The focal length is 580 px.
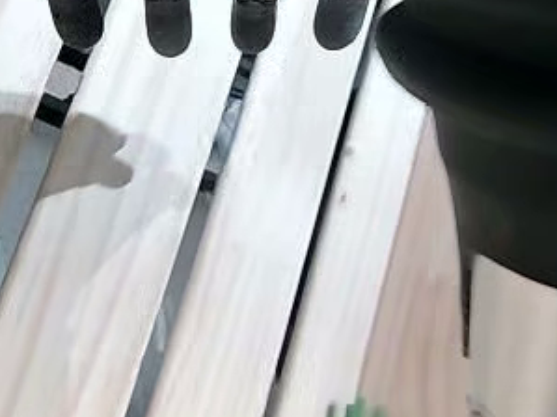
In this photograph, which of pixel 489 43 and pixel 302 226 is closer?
pixel 489 43

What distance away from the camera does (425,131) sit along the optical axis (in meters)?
0.313

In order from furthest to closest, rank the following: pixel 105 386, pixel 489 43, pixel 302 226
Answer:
pixel 302 226
pixel 105 386
pixel 489 43

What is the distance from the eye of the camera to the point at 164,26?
0.498 ft

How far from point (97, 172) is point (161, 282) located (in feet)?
0.167

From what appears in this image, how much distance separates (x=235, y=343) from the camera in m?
0.251

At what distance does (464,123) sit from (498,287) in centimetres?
1.7

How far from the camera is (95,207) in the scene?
0.196m

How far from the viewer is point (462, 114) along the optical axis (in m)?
0.056

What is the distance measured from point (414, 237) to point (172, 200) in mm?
140

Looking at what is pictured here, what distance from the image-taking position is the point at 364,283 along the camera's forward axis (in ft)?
0.968

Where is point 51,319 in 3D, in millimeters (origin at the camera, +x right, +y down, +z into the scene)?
(-76, 37, 191)

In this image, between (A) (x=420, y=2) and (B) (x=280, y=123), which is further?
(B) (x=280, y=123)

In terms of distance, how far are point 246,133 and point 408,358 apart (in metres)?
0.143

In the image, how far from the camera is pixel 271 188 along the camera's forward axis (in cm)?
25.0

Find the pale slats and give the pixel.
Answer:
(69,306)

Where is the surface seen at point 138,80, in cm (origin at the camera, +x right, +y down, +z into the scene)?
(-5.0, -4.5, 20.1)

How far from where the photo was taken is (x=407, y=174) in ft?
0.995
